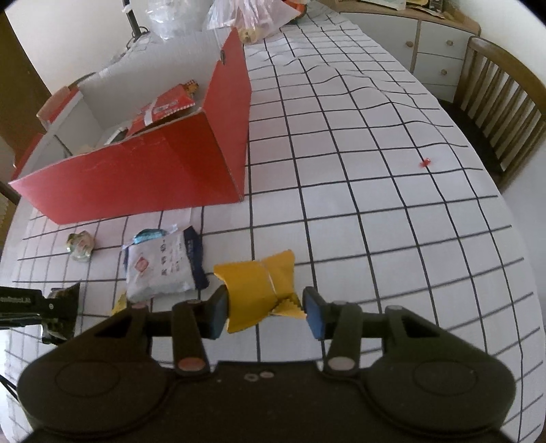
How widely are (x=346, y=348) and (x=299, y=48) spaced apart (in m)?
0.50

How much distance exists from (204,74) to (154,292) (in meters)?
0.29

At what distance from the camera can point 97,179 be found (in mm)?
184

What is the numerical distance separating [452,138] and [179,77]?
0.37 metres

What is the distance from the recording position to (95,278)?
218 millimetres

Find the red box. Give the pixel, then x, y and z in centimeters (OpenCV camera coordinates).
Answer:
(146,170), at (-9.5, -4.8, 18.0)

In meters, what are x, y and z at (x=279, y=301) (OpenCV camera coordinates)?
(0.006, 0.039, 0.138)

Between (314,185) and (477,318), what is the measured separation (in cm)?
19.2

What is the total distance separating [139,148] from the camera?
0.15 metres

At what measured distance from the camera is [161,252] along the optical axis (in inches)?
7.78

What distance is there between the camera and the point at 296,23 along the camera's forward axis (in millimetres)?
473

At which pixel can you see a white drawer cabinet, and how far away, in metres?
(433, 44), 0.542 metres

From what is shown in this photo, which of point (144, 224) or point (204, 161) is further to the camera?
point (144, 224)

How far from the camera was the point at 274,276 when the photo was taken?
0.14 m

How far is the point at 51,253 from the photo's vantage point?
0.807 ft

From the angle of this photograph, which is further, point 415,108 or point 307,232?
point 415,108

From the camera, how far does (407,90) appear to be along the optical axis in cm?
28.7

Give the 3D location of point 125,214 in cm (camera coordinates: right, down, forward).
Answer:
(-15.4, -1.8, 24.6)

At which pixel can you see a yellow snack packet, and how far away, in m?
[259,290], 0.134 m

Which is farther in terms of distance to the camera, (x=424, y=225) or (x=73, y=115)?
(x=73, y=115)
